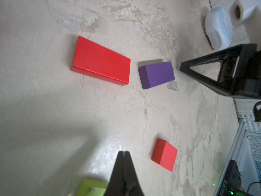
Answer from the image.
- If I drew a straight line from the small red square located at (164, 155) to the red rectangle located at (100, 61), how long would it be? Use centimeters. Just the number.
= 13.7
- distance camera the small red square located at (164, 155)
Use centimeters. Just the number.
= 15.1
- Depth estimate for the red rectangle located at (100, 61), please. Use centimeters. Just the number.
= 10.3
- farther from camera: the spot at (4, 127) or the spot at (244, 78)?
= spot at (244, 78)
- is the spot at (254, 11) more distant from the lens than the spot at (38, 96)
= yes
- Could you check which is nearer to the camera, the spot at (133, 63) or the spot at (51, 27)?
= spot at (51, 27)
